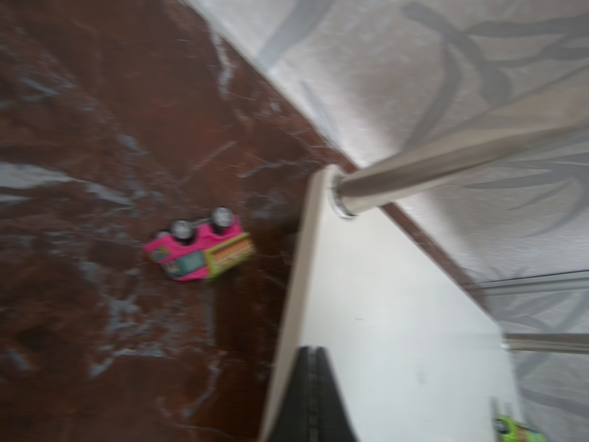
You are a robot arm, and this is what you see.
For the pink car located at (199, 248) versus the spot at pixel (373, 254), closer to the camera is the pink car located at (199, 248).
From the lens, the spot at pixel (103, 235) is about 135 mm away.
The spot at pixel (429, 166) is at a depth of 124 mm.
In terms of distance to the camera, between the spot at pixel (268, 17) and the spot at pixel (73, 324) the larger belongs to the spot at pixel (268, 17).
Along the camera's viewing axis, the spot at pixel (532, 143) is 97 mm out.
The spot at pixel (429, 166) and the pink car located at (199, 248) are 128 mm apart.
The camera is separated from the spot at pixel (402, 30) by 229 mm.
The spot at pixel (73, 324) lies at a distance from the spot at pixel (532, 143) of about 214 mm.
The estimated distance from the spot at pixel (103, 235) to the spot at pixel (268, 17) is 230 mm.
